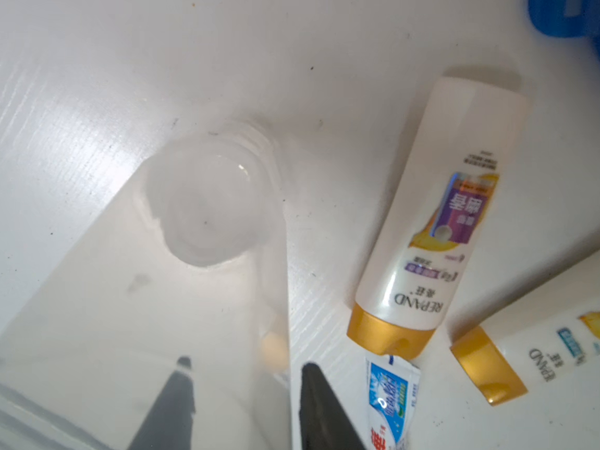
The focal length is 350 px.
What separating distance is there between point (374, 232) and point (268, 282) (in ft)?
0.191

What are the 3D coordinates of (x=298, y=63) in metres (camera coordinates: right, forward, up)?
(-0.001, 0.149, 0.066)

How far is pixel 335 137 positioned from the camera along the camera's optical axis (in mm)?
164

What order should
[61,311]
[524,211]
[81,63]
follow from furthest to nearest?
[524,211]
[61,311]
[81,63]

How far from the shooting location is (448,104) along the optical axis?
6.00 inches

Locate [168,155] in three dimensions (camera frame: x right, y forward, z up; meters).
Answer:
(-0.062, 0.153, 0.031)

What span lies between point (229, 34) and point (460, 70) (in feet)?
0.335

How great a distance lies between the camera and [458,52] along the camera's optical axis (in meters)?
0.159

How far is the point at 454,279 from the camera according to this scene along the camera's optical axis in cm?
17.1

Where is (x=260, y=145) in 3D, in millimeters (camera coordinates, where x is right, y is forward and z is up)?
(-19, 159, 35)

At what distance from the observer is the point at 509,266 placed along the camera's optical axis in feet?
0.668

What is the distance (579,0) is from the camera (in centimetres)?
15.3

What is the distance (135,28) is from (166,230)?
0.086 metres

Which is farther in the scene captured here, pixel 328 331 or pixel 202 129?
pixel 328 331

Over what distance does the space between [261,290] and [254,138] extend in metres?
0.073

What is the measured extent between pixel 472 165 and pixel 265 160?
0.085 metres

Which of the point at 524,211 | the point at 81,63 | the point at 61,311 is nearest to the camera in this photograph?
the point at 81,63

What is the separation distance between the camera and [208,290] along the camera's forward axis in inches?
6.96

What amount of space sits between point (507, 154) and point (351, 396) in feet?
0.479

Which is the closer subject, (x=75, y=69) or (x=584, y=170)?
(x=75, y=69)

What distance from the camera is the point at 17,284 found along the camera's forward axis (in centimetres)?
16.4

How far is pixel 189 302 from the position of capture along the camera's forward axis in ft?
0.582

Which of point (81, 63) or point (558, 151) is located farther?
point (558, 151)
